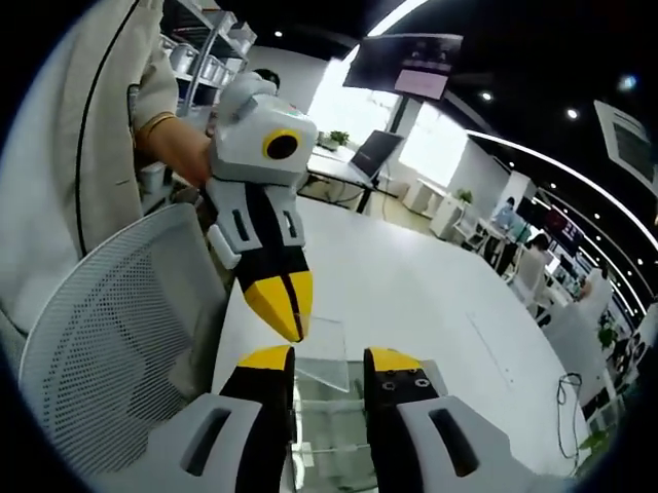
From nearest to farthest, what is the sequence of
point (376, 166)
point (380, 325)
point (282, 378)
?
1. point (282, 378)
2. point (380, 325)
3. point (376, 166)

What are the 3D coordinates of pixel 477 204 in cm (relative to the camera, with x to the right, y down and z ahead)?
(417.0, -131.1, 501.4)

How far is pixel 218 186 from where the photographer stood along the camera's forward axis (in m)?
0.136

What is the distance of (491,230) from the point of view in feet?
9.230

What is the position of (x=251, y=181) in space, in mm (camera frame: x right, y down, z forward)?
(-61, -54, 155)

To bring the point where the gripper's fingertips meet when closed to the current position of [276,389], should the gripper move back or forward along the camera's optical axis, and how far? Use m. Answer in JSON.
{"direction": "back", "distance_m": 0.058}

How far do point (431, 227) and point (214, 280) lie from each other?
424.3 centimetres

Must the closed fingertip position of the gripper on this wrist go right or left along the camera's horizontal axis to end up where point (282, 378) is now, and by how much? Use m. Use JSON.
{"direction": "left", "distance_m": 0.023}

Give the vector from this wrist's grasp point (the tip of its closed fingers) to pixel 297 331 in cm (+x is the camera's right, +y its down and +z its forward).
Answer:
(-2.5, -0.9, 0.9)

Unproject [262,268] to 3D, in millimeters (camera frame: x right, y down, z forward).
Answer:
(-44, 11, 136)

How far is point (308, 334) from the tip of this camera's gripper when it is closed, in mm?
22

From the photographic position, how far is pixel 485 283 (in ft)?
2.398

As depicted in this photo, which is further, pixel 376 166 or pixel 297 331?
pixel 376 166

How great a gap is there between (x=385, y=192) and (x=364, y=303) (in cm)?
485.5

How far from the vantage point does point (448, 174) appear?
477.6 cm

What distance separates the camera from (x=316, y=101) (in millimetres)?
3882

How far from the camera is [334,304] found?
0.371 m

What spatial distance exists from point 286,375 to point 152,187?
210.1cm

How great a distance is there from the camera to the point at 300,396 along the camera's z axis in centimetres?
21.2

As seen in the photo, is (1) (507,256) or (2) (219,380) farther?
(1) (507,256)

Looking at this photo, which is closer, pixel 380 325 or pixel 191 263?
pixel 191 263

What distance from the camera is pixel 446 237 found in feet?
11.748

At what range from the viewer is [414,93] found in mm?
599

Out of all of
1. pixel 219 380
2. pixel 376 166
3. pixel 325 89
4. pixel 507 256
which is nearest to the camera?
pixel 219 380

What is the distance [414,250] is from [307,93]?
4.600m

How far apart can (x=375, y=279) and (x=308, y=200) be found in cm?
40.3

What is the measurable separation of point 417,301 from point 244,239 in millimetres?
434
